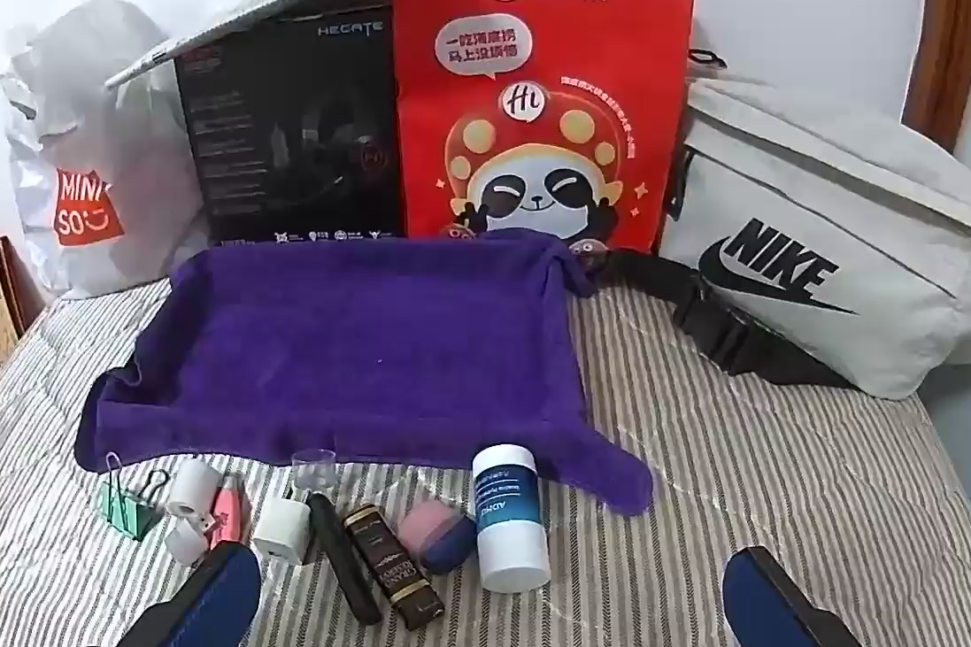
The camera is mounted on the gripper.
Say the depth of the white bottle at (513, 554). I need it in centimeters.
25.8 cm.
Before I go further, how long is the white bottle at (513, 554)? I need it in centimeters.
8.0 cm.
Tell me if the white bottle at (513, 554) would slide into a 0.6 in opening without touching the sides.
No.
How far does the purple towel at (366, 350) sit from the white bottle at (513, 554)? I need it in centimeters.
20.9 cm.
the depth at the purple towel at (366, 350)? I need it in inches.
15.8 in.
